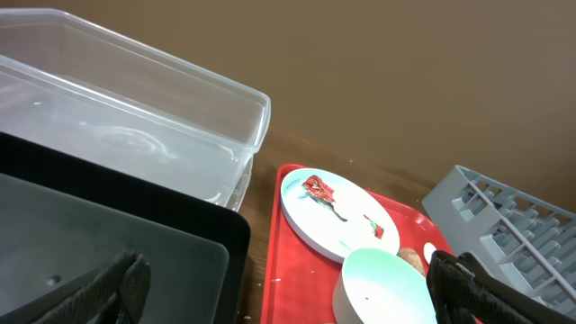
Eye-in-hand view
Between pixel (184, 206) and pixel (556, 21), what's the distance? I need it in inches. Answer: Approximately 27.2 inches.
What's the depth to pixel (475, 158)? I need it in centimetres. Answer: About 65.8 centimetres.
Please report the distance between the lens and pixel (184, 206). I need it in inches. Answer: Maybe 11.4 inches.
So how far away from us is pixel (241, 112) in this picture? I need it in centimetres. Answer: The camera is 44.5 centimetres from pixel (241, 112).
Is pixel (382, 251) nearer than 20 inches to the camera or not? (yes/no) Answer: yes
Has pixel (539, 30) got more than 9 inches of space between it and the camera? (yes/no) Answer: yes
